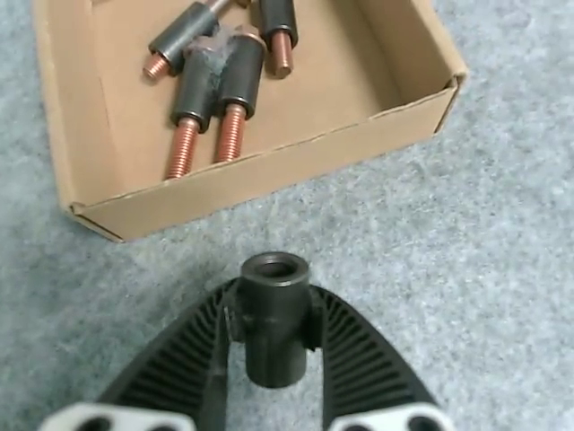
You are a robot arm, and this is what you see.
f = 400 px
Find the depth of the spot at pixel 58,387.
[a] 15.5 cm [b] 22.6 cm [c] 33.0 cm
a
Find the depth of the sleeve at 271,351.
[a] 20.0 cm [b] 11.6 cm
b
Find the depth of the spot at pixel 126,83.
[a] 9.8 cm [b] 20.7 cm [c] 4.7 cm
b
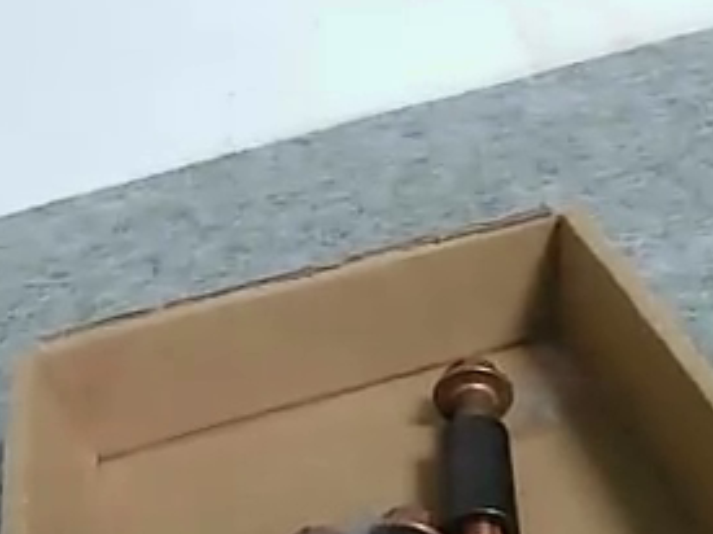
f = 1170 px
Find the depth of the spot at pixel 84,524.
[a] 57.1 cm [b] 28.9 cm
b
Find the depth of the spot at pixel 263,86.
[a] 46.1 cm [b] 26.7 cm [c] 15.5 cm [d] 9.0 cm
a
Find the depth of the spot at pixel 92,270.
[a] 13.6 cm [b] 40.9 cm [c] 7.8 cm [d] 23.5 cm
b
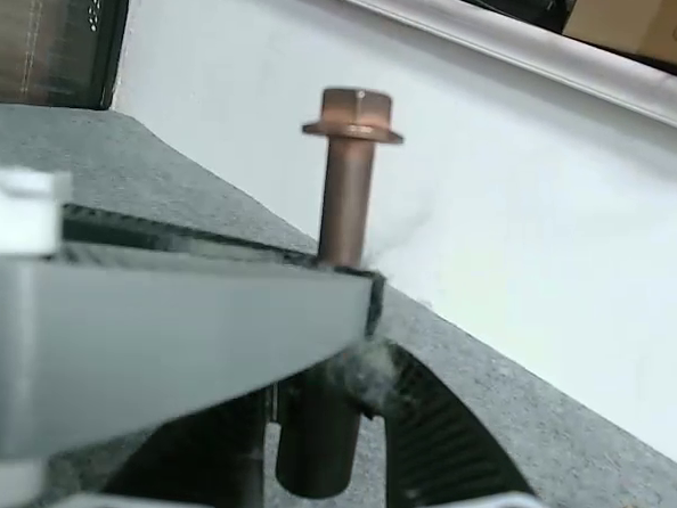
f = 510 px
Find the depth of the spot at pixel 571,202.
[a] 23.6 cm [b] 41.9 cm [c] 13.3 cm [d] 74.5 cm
b
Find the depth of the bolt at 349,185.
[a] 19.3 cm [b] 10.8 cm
b
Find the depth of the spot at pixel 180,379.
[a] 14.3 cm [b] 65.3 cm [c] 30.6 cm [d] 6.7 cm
d
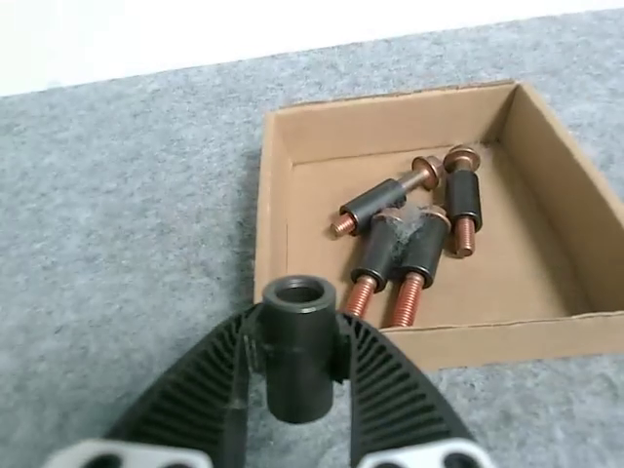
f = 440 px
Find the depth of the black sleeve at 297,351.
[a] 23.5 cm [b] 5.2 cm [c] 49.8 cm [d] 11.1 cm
d
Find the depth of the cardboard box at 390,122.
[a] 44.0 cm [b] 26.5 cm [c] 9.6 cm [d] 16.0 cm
b
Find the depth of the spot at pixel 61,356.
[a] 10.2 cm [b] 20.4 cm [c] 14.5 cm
b
